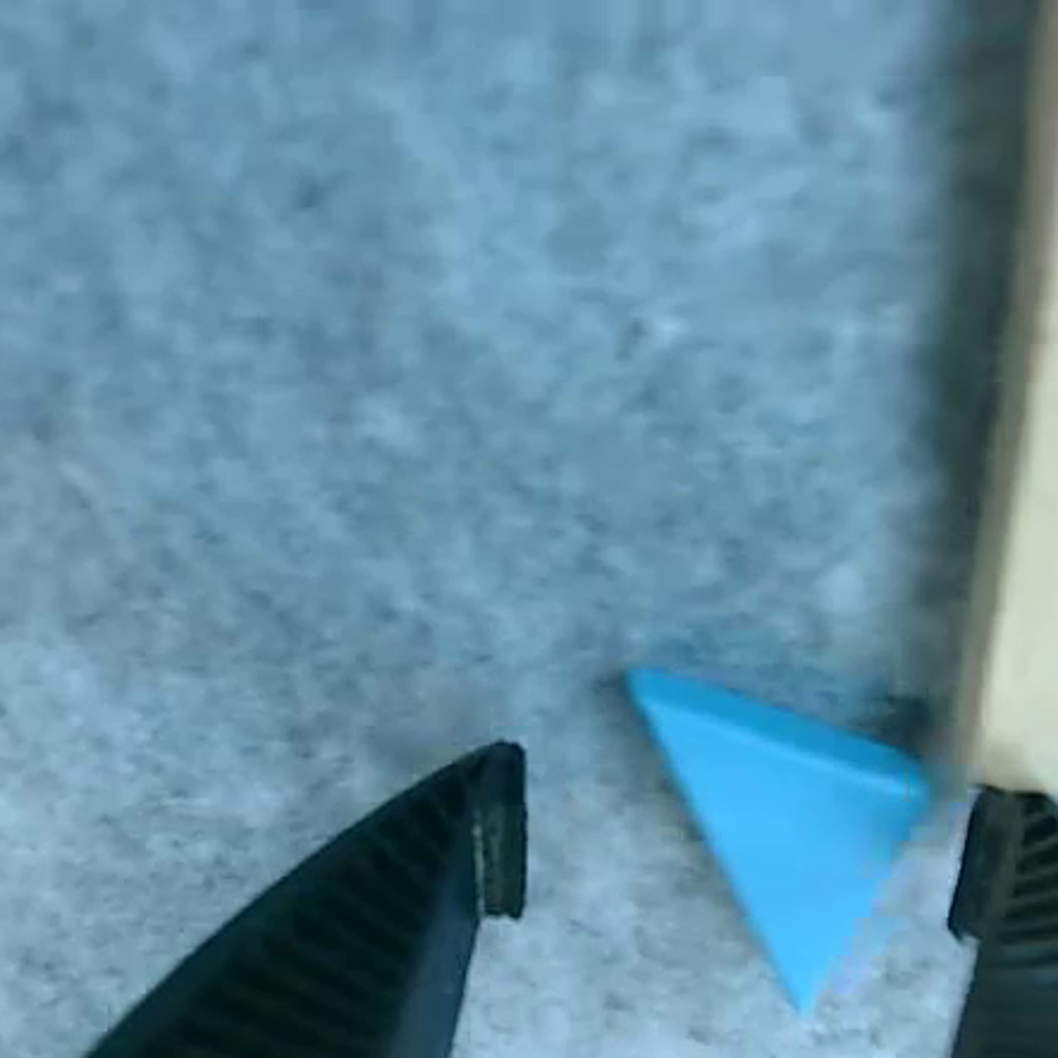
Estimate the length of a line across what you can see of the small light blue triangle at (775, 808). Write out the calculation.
Actual size ≈ 2.2 cm
Endpoints: (710, 844), (888, 748)
Apparent size = √((888 − 710)² + (844 − 748)²) = 202 px
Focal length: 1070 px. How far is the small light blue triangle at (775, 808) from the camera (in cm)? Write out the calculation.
Depth = focal length × actual size / apparent size = 1070 × 2.2 / 202 = 11.7 cm
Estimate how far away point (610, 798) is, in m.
0.12
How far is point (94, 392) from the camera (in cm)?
10.3
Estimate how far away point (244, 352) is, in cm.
10.1
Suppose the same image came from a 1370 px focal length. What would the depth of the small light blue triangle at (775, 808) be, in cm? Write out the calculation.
Depth = focal length × actual size / apparent size = 1370 × 2.2 / 202 = 14.9 cm
